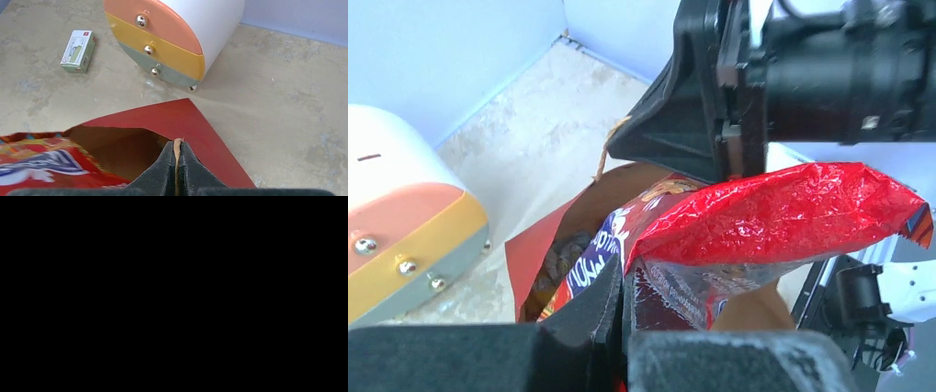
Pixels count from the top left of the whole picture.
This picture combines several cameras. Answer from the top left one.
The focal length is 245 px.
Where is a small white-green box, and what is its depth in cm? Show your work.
Position in the image: (78, 49)
Edges: (71, 72), (86, 30)
Apparent size = sqrt((86 - 71)^2 + (72 - 30)^2) = 45 px
Physical size ≈ 11.8 cm
Distance from the camera = focal length * physical size / apparent size = 245 * 11.8 / 45 = 64.2 cm
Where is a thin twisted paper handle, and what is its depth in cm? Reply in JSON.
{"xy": [176, 150], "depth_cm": 12.9}
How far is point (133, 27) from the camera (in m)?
0.45
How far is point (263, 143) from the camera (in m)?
0.53
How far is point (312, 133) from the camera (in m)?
0.53
